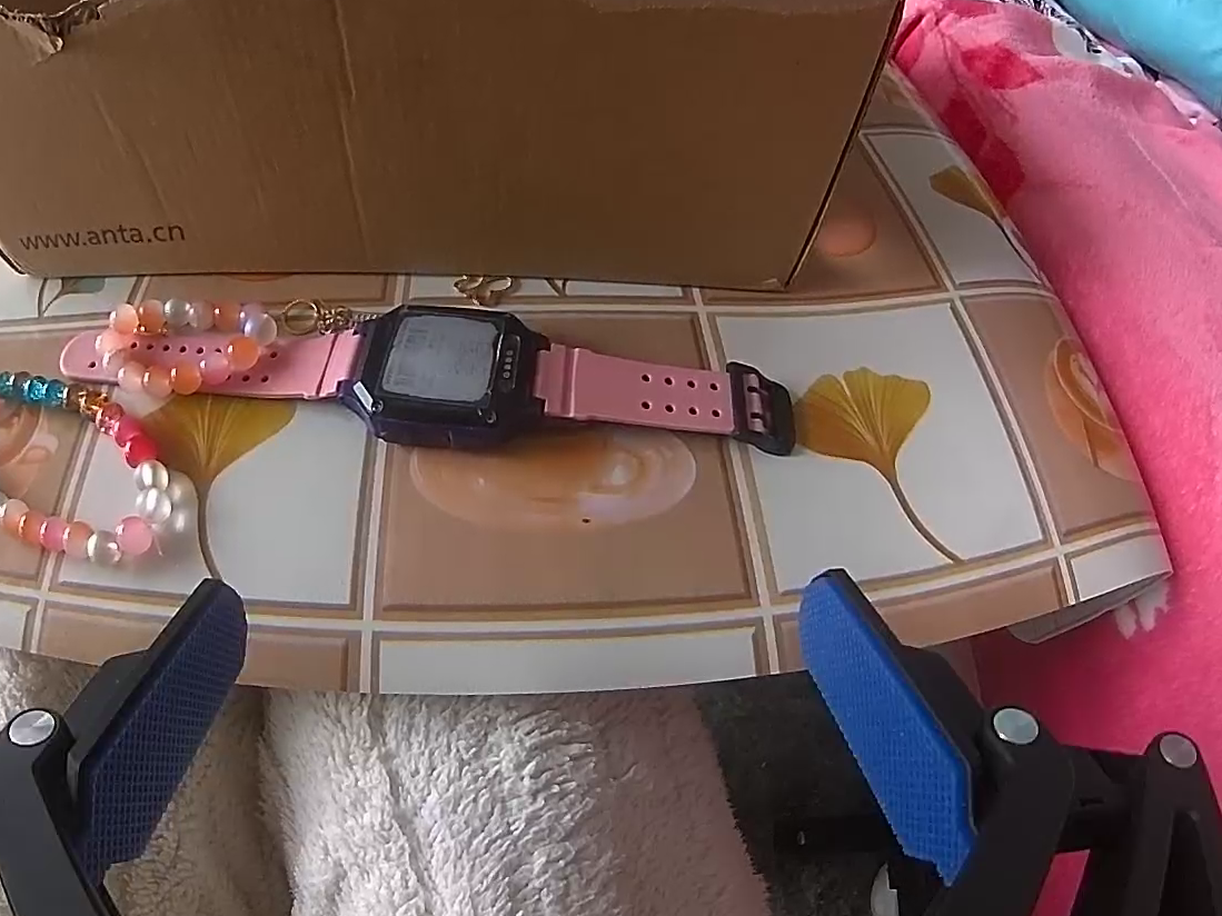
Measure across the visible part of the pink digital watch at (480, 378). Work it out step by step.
Real size ≈ 15.9 cm
Edges: (254, 367), (788, 393)
Size in the image = √((788 − 254)² + (393 − 367)²) = 535 px
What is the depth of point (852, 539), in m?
0.17
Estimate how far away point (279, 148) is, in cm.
17.6
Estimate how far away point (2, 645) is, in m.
0.14
